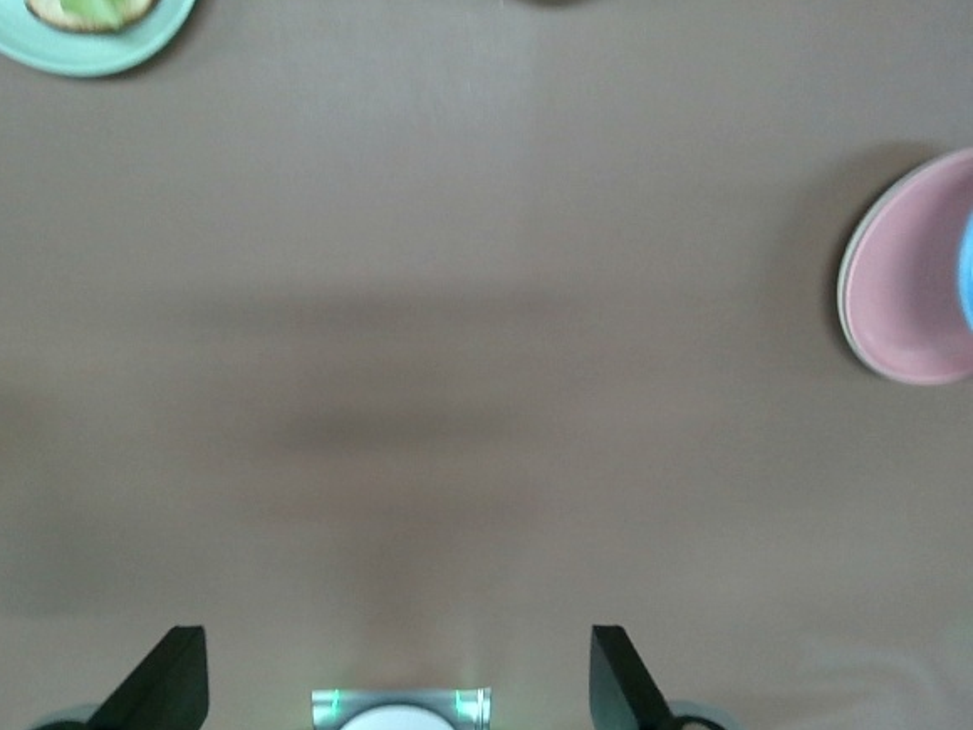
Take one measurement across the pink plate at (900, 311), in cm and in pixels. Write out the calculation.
Real span ≈ 18.4 cm
Opposite edges: (905, 175), (905, 381)
Span in the image = 381 - 175 = 206 px
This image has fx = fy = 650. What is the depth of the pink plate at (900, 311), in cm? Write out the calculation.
Depth = focal length × real span / span in the image = 650 × 18.4 / 206 = 58.1 cm
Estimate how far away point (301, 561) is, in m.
0.631
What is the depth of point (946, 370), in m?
0.589
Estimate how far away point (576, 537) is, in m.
0.641
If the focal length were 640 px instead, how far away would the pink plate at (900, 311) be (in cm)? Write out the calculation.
Depth = focal length × real span / span in the image = 640 × 18.4 / 206 = 57.2 cm
